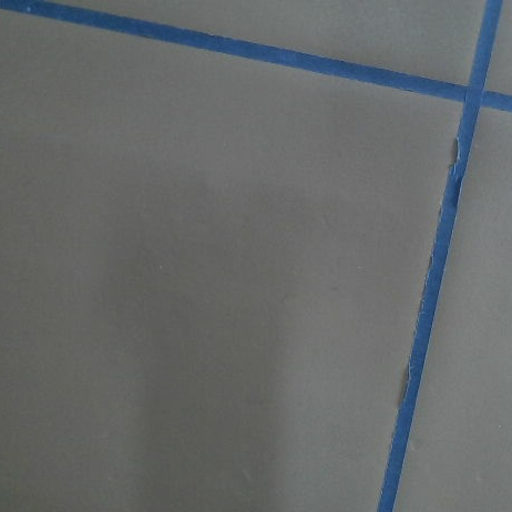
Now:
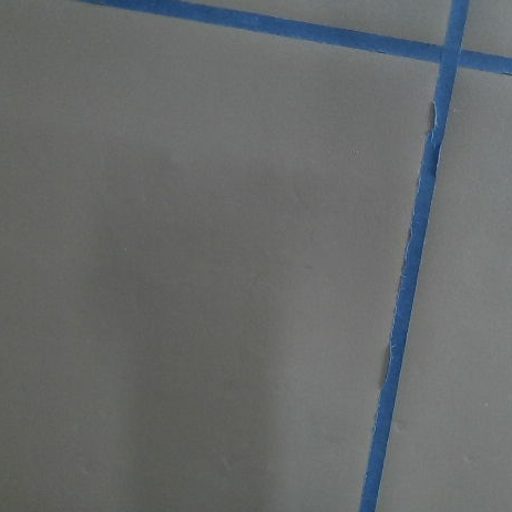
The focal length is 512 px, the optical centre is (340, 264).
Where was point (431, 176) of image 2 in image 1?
[453, 207]
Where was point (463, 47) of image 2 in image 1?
[486, 88]
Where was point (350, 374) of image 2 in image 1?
[370, 392]
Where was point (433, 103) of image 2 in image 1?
[457, 139]
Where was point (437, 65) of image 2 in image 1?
[461, 104]
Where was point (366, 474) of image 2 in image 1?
[381, 490]
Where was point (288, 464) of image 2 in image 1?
[307, 478]
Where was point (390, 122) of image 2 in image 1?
[416, 155]
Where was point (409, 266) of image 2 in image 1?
[429, 291]
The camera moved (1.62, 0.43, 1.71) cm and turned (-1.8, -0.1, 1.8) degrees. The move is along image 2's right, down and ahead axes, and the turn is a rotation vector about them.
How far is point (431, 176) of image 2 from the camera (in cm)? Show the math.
In image 1: (453, 207)
Lens distortion: small
With the camera's turn undone = (453, 207) rotated by (1.8, 0.1, -1.8) degrees = (452, 187)
Shift in x = 452 - 431 = 21 px
Pixels from centre = 452 - 340 = 112 px
Depth = (focal length × move right - pixels from centre × move ahead) / shift = (512 × 1.62 - 112 × 1.71) / 21 = (829.44 - 191.52) / 21 = 637.92 / 21 = 30.4 cm
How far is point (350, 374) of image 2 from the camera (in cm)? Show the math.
In image 1: (370, 392)
Lens distortion: small
With the camera's turn undone = (370, 392) rotated by (1.8, 0.1, -1.8) degrees = (374, 374)
Shift in x = 374 - 350 = 24 px
Pixels from centre = 374 - 340 = 34 px
Depth = (focal length × move right - pixels from centre × move ahead) / shift = (512 × 1.62 - 34 × 1.71) / 24 = (829.44 - 58.14) / 24 = 771.3 / 24 = 32.1 cm
